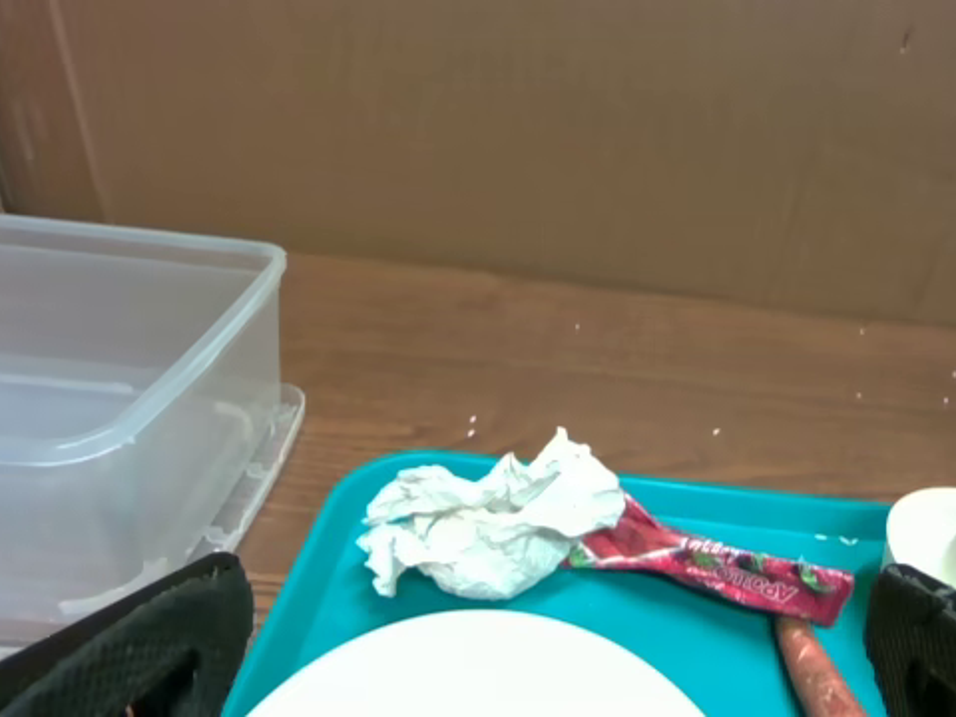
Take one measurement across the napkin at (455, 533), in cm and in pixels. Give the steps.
Real span ≈ 11.1 cm
Edge pixels: (367, 557), (619, 490)
Apparent span = sqrt((619 - 367)^2 + (557 - 490)^2) = 261 px
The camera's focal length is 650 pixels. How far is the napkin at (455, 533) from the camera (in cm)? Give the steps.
Depth = focal length * real span / apparent span = 650 * 11.1 / 261 = 27.6 cm
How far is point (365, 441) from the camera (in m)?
0.382
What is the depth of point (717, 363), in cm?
51.4
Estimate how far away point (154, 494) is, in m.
0.245
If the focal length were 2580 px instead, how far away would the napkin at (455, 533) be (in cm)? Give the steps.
Depth = focal length * real span / apparent span = 2580 * 11.1 / 261 = 109.7 cm
